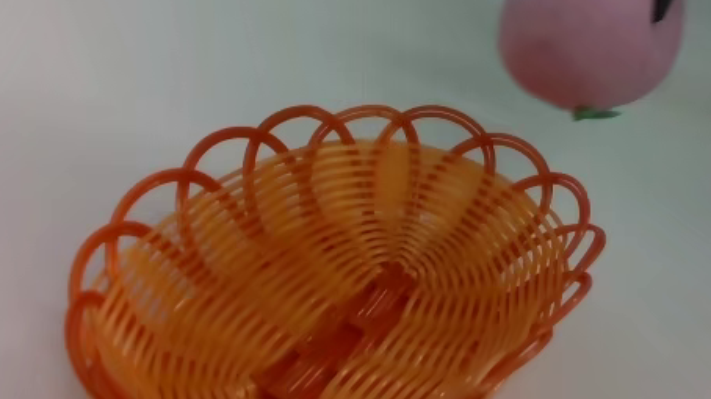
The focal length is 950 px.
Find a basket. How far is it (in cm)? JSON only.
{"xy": [329, 299], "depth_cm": 29.3}
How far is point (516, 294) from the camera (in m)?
0.294
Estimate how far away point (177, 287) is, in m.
0.266
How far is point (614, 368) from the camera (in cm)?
29.6
